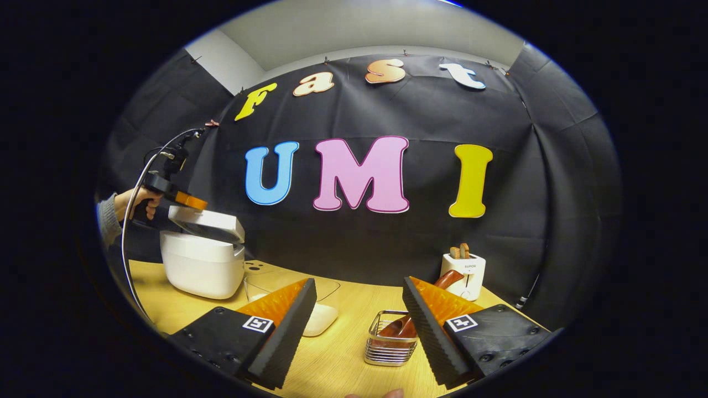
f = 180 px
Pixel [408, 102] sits 24 inches from the camera.
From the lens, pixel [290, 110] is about 29 inches away.
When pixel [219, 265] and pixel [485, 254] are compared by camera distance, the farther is pixel [485, 254].
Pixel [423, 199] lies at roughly 23 inches from the camera.
